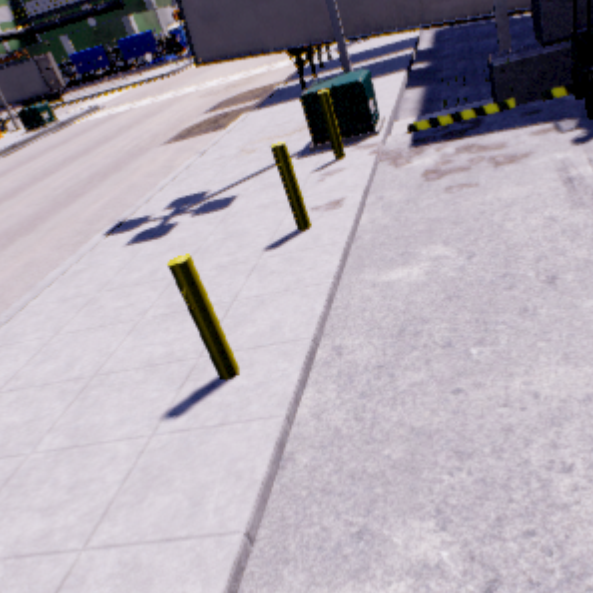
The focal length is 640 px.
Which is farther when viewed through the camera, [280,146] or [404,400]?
[280,146]

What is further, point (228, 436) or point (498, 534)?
point (228, 436)

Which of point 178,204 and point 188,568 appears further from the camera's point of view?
point 178,204

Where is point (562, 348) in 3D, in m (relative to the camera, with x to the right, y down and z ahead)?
(2.23, 0.44, 5.13)

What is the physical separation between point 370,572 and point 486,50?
2441 centimetres

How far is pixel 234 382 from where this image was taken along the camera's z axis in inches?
239

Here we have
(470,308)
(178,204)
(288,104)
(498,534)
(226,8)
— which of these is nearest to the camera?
(498,534)

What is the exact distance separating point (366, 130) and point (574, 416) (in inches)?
411

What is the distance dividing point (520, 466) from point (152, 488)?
2773 millimetres

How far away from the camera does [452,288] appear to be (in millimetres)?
6775

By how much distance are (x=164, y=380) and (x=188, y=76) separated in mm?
45568

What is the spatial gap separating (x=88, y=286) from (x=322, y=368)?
5330mm

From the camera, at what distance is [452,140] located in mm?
12304

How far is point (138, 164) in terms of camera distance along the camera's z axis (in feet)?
68.7

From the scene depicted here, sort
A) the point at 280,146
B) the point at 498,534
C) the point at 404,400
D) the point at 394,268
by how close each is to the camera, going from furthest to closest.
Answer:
the point at 280,146
the point at 394,268
the point at 404,400
the point at 498,534

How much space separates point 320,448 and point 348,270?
3529 millimetres

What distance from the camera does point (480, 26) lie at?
1251 inches

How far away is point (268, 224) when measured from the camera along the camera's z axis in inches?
408

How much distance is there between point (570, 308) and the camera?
18.6 ft

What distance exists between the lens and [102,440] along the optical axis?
19.2 feet

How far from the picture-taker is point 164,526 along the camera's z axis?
4450mm

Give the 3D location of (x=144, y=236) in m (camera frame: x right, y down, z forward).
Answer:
(-2.55, -0.91, 11.91)

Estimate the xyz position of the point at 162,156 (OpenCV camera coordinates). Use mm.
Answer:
(-3858, -3957, 21007)
